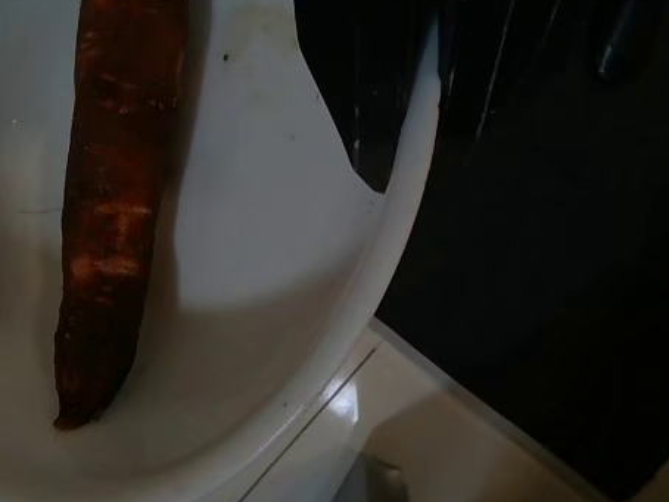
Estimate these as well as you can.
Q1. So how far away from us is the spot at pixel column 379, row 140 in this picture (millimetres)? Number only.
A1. 82

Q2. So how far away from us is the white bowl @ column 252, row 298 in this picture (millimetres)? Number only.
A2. 131

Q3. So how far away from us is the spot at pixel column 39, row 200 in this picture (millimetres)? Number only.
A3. 176

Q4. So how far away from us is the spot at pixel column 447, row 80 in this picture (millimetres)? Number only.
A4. 77

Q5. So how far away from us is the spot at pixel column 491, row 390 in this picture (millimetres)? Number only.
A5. 739

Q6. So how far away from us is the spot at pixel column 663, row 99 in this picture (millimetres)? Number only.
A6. 631

